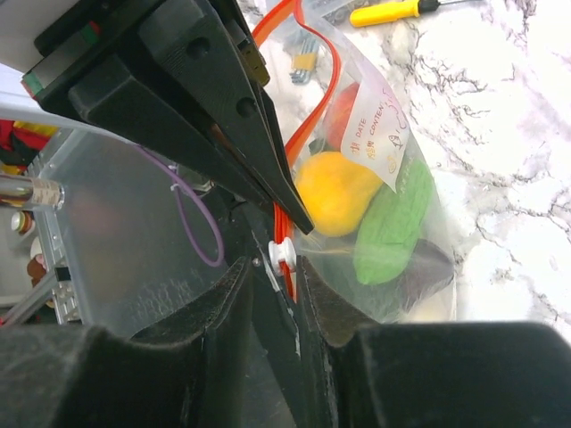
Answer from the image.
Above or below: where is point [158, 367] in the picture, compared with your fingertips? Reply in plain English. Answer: Point [158, 367] appears below the fingertips in the picture.
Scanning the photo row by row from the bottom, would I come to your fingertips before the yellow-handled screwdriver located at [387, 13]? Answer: Yes.
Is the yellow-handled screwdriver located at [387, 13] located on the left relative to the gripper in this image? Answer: no
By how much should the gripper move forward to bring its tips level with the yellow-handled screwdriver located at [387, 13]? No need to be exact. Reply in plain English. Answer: The approach depth from the fingertips to the yellow-handled screwdriver located at [387, 13] is about 14in.
